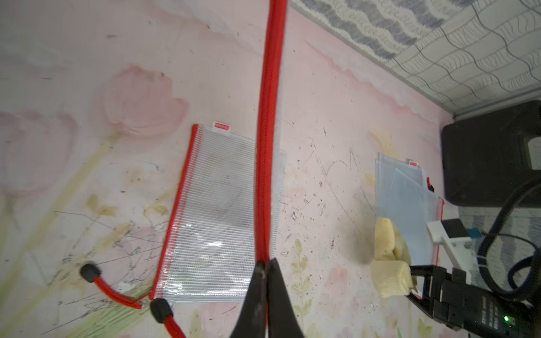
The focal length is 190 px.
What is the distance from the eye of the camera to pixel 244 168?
328 millimetres

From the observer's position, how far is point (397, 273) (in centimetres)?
28.9

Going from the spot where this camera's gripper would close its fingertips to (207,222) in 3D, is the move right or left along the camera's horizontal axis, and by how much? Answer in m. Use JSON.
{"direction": "left", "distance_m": 0.092}

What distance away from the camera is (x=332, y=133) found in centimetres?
42.1

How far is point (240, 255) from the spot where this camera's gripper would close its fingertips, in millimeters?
227

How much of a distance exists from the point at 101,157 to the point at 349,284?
463 millimetres

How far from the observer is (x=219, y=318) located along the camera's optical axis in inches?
10.85

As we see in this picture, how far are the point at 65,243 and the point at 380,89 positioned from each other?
68.6cm

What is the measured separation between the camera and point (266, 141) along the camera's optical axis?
0.078 meters

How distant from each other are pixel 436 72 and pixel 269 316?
74.3cm

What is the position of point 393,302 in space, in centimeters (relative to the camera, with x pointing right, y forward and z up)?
(27.4, 40.9, -27.9)

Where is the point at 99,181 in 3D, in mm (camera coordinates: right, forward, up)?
(-221, 249, -21)

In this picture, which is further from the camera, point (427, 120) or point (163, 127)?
point (427, 120)

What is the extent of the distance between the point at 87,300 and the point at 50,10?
1.194 ft

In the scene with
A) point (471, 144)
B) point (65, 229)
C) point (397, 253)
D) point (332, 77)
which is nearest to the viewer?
point (65, 229)

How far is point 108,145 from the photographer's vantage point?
10.22 inches

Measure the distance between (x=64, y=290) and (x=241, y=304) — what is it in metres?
0.218

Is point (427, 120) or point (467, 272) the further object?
point (427, 120)

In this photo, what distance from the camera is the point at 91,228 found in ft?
0.781

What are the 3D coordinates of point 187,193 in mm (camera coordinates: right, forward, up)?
(-121, 286, -40)

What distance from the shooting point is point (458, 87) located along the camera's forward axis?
22.55 inches

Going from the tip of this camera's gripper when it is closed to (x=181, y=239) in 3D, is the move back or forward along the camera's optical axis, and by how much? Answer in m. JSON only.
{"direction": "forward", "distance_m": 0.178}

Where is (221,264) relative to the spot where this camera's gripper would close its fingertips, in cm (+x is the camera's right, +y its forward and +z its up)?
(-7.0, 19.3, -9.1)

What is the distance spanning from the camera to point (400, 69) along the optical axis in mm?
556

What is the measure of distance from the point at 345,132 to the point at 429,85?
1.271 feet

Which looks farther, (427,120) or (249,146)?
(427,120)

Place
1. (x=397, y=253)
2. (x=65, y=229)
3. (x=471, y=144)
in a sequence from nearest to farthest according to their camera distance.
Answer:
(x=65, y=229)
(x=397, y=253)
(x=471, y=144)
